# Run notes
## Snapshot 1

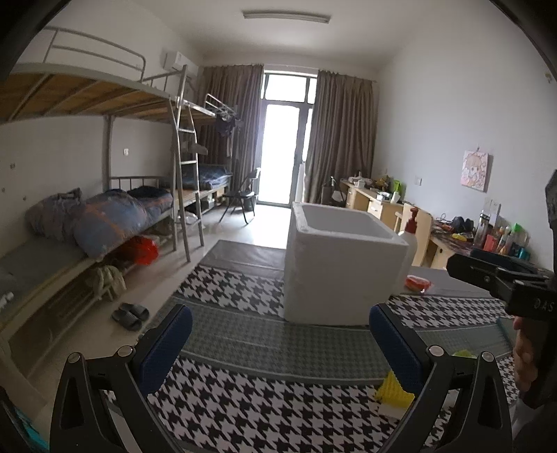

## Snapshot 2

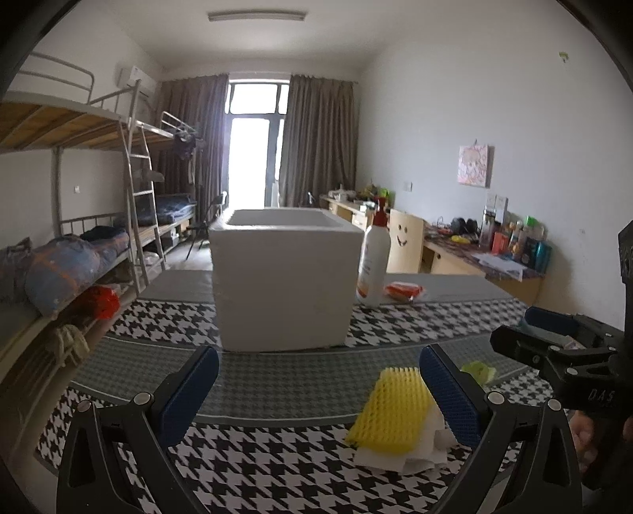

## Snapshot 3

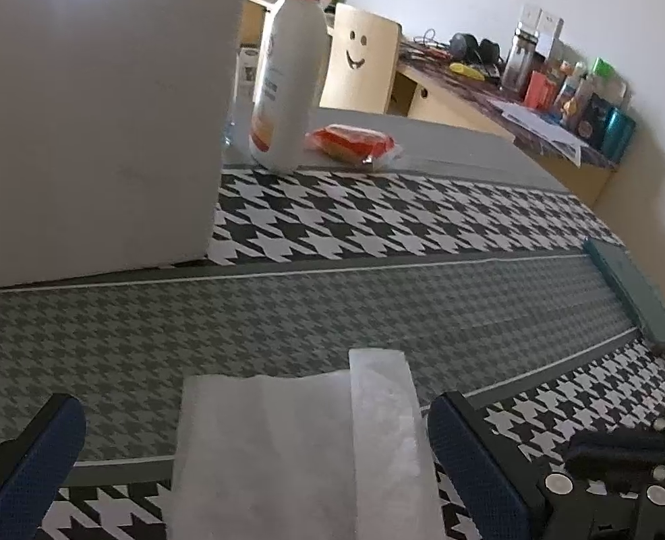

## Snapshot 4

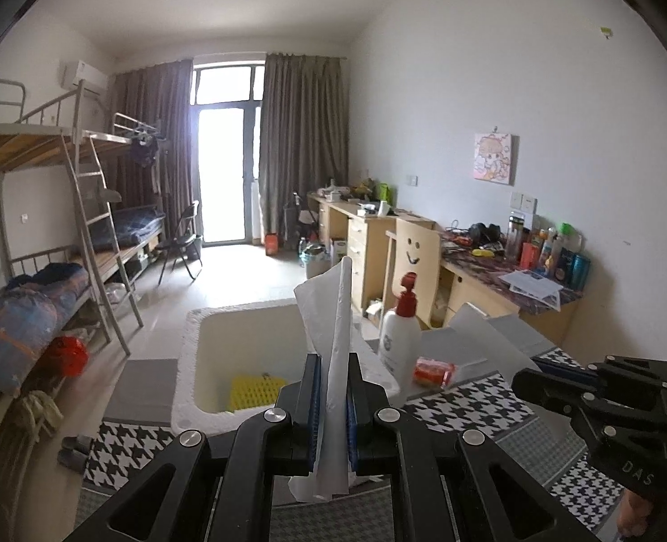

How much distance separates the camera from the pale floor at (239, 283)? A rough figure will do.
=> 254 centimetres.
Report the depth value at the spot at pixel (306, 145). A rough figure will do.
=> 339 centimetres.
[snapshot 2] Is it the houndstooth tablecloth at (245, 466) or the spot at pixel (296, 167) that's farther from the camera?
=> The spot at pixel (296, 167).
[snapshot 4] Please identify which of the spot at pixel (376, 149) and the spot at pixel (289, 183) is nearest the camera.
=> The spot at pixel (376, 149).
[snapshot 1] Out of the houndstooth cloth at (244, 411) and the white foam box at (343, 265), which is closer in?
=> The houndstooth cloth.
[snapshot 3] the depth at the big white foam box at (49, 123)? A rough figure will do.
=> 14 centimetres.
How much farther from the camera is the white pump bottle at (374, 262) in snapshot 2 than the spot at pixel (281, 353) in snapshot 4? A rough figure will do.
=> 9 centimetres.
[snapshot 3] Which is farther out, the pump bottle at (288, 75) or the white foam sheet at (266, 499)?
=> The pump bottle.
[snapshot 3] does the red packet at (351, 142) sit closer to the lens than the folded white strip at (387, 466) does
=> No.
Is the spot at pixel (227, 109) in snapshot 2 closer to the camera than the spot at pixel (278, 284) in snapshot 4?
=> No.
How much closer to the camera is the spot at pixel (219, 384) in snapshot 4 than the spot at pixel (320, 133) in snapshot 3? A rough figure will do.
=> 10 centimetres.
